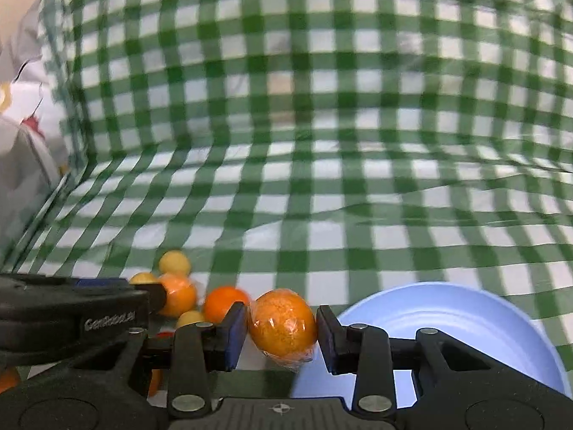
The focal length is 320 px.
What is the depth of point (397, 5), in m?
0.322
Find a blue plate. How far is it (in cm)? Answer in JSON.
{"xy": [481, 319], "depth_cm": 20.4}
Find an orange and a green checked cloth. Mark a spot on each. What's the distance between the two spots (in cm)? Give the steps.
Orange: pixel (220, 300), depth ≈ 23.2 cm
Green checked cloth: pixel (335, 128), depth ≈ 43.1 cm
Offset across the image ≈ 23.7 cm
Depth offset = 43.1 - 23.2 = 19.9 cm
Straight-line distance = √(offset across the image² + depth offset²) = √(23.7² + 19.9²) = 30.9 cm
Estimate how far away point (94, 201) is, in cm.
37.5
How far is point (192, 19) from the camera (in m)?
0.347
